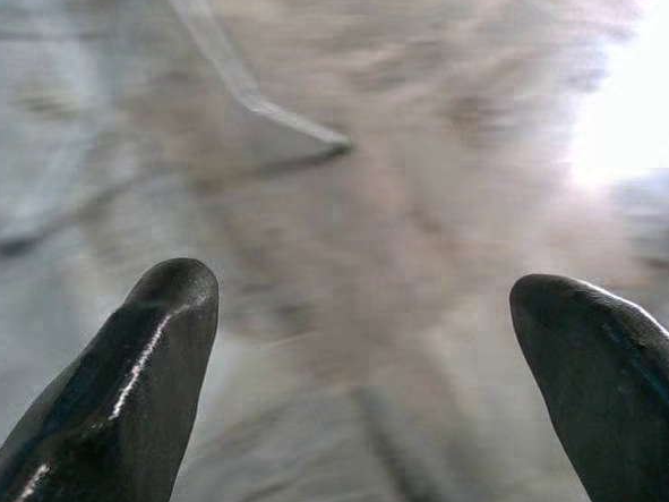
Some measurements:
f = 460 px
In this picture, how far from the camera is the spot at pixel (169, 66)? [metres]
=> 0.942
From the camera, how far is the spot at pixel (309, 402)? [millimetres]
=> 735
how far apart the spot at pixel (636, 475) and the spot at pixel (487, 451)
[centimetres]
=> 79.1
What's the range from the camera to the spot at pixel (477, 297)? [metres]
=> 0.860
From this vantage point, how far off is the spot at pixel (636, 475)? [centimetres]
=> 6.4
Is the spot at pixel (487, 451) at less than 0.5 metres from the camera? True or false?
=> False.
